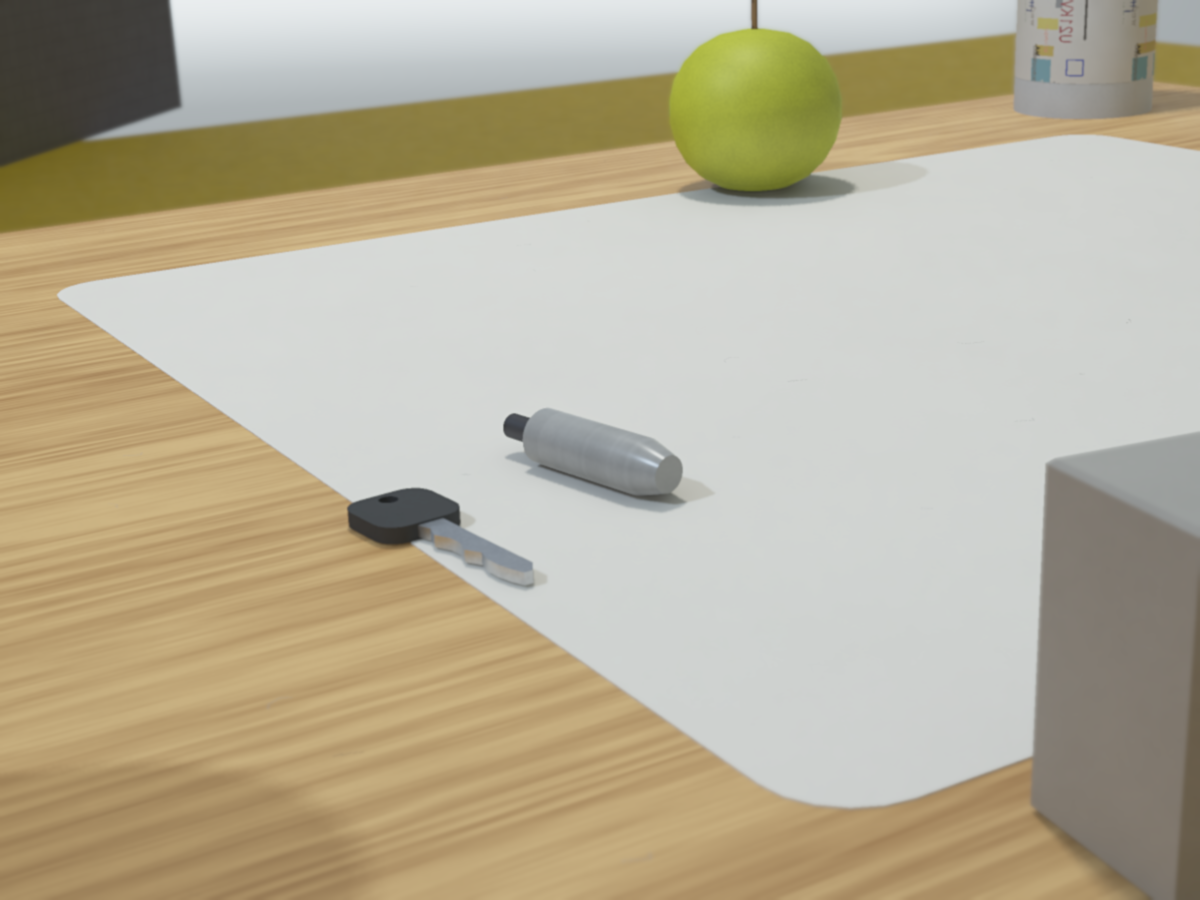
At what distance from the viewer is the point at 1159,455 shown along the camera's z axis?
0.770ft

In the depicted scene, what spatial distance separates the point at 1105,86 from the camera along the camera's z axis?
0.793 m

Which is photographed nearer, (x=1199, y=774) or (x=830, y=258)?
(x=1199, y=774)

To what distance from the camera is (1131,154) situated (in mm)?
713

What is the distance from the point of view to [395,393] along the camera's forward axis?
445 millimetres

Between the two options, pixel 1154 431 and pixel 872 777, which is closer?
pixel 872 777

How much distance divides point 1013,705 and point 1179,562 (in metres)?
0.071

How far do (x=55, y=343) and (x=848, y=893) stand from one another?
0.332 metres

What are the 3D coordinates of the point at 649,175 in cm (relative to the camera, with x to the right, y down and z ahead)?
(1.9, -10.4, 70.7)

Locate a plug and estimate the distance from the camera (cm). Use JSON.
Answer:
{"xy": [596, 451], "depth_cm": 37.2}

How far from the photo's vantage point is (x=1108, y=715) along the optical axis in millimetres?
232

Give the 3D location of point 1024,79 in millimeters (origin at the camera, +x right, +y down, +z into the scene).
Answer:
(184, -161, 811)

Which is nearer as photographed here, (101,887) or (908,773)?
(101,887)

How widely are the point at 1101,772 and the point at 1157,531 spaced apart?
0.118ft

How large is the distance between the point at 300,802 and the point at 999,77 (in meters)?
5.388

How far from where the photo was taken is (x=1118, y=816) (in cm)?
23.3

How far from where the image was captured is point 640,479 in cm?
36.5

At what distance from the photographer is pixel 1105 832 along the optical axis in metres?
0.236
